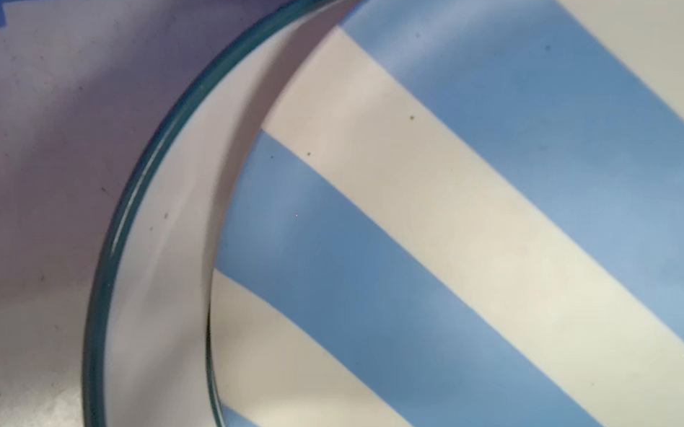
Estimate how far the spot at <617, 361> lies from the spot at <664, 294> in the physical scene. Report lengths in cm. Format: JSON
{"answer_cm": 1.9}
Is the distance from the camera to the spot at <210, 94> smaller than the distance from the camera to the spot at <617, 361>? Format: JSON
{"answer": true}
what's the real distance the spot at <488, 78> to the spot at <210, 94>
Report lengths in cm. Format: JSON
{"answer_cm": 6.1}
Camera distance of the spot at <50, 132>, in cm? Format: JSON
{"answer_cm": 12.5}
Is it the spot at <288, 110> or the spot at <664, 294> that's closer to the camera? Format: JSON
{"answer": "spot at <288, 110>"}
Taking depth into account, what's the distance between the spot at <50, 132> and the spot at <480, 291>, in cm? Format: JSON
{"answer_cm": 12.1}
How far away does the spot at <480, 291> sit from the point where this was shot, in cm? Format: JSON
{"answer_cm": 12.4}
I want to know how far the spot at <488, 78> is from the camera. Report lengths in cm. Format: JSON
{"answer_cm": 11.0}
